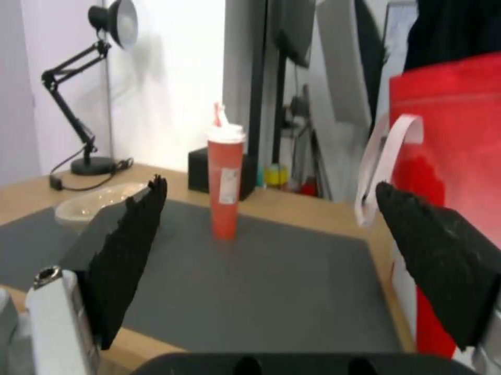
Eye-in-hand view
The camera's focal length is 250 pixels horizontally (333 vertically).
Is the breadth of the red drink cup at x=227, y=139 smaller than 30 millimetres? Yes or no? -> no
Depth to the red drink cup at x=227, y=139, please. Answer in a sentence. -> Measured from the camera, the red drink cup at x=227, y=139 is 511 millimetres away.
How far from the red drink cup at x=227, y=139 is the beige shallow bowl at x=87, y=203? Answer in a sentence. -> The distance separating the beige shallow bowl at x=87, y=203 and the red drink cup at x=227, y=139 is roughly 312 millimetres.
